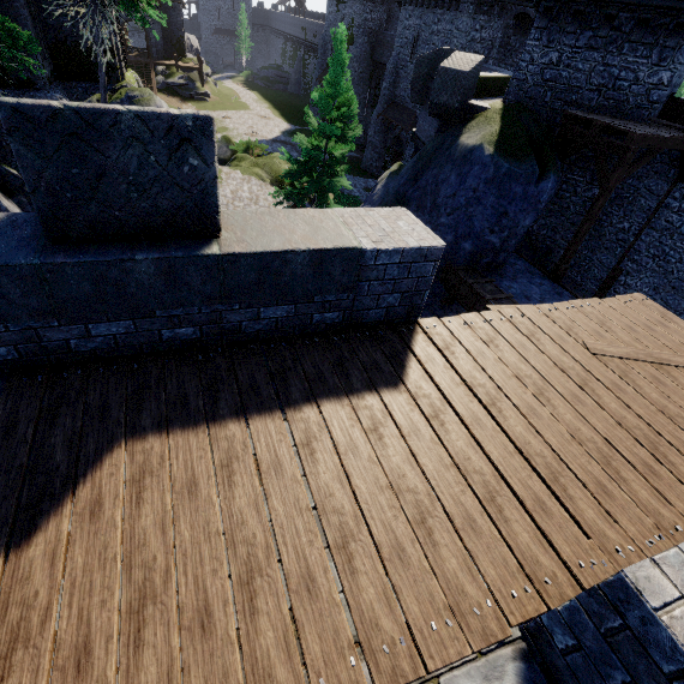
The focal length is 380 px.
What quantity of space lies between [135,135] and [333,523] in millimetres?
3128

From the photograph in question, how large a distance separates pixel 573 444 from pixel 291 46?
290ft

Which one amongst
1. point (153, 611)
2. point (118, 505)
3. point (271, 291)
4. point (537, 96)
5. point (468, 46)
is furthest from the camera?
point (468, 46)

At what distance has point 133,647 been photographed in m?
1.97

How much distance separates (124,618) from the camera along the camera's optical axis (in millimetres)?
2061

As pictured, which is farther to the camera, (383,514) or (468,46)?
(468,46)

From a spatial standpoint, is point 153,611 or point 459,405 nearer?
point 153,611

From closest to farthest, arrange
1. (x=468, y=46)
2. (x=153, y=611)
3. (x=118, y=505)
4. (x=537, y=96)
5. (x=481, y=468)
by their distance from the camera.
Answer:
(x=153, y=611), (x=118, y=505), (x=481, y=468), (x=537, y=96), (x=468, y=46)

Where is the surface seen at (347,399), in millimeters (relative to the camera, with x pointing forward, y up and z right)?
(3592, -539, 44)

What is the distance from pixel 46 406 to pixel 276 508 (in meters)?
2.09

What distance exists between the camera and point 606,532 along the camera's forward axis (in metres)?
2.96

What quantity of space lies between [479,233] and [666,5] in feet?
25.8

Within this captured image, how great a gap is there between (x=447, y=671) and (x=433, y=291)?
573 inches

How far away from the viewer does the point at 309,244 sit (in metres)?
3.65

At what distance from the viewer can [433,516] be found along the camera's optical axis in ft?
9.30

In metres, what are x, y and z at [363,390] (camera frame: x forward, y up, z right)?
(3.71, -0.47, 0.20)

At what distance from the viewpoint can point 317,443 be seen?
125 inches

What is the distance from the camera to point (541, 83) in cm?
1509

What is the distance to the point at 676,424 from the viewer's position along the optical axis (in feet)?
13.2

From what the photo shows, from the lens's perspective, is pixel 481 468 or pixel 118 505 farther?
pixel 481 468

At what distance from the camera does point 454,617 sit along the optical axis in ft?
7.72

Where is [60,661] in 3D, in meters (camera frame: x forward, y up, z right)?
(1.88, -1.67, -1.47)

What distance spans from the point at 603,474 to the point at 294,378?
284cm
